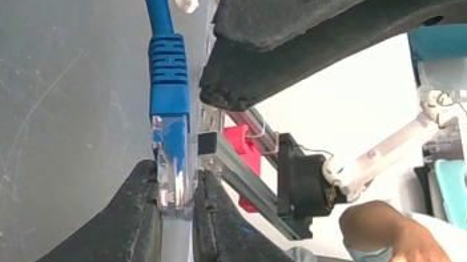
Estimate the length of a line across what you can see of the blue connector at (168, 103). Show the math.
Real span ≈ 4.3 cm
Endpoints: (167, 33), (172, 212)
Apparent span = √((172 - 167)² + (212 - 33)²) = 179 px
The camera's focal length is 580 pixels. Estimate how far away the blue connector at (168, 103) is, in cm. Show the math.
Distance = focal length · real span / apparent span = 580 · 4.3 / 179 = 13.9 cm
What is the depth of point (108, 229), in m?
0.096
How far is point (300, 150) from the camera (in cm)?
103.5
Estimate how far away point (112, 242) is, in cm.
9.0
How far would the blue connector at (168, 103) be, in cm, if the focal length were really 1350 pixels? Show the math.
Distance = focal length · real span / apparent span = 1350 · 4.3 / 179 = 32.4 cm
